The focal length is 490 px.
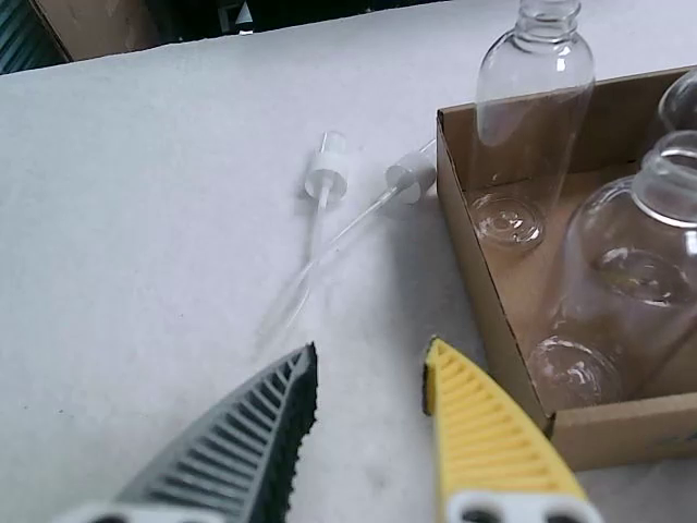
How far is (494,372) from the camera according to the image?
0.19 meters

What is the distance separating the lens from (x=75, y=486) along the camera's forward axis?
18.7cm

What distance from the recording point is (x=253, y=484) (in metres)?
0.09

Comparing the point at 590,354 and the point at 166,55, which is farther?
the point at 166,55

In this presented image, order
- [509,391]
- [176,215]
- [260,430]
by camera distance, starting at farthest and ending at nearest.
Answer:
[176,215], [509,391], [260,430]

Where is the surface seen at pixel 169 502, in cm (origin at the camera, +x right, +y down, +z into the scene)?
(-2.8, 4.1, 8.2)

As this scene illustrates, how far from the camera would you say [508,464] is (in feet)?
0.32

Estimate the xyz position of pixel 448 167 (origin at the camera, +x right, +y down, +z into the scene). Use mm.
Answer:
(48, -38, 213)

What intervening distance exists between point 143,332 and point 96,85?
0.658 ft

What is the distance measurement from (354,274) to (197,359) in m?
0.08

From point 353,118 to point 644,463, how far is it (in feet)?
0.72

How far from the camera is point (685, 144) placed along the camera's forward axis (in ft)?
0.42

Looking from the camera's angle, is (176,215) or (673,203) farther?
(176,215)

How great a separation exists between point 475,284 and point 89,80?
0.30 m

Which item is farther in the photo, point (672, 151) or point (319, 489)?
point (319, 489)

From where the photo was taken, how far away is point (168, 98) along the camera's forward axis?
0.32 metres

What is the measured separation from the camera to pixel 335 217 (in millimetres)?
252

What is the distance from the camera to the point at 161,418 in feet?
0.66

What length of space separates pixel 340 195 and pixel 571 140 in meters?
0.11

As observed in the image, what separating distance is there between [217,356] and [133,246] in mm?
80

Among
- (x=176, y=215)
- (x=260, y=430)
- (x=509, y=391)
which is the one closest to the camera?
(x=260, y=430)

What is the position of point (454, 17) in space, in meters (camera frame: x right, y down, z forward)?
(0.081, -0.164, 0.343)

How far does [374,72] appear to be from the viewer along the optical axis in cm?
31.6
